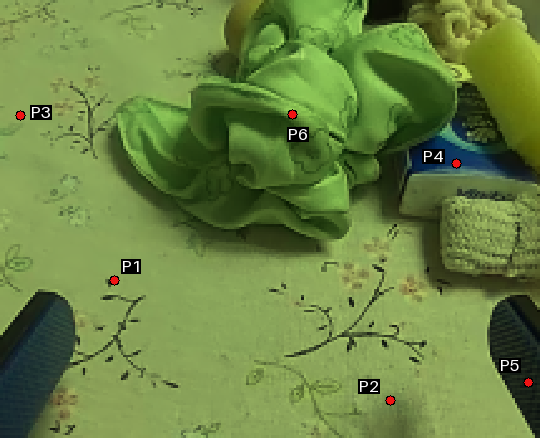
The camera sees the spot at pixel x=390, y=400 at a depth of 5.6 in.
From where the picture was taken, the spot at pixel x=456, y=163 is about 6.7 in away.
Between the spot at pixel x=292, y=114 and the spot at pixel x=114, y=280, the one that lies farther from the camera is the spot at pixel x=114, y=280.
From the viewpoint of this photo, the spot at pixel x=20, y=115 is 8.1 in away.
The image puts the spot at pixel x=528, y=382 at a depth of 3.6 in.
